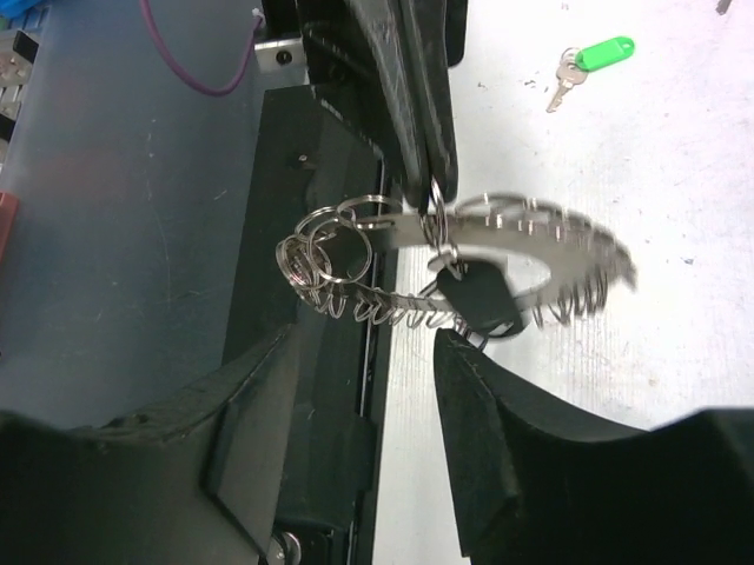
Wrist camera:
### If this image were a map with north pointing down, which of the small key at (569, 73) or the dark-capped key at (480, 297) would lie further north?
The dark-capped key

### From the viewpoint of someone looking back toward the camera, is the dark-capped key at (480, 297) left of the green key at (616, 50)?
No

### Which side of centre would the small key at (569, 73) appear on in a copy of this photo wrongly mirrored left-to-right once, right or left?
Left

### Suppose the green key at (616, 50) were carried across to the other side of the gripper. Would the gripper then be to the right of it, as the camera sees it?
Yes

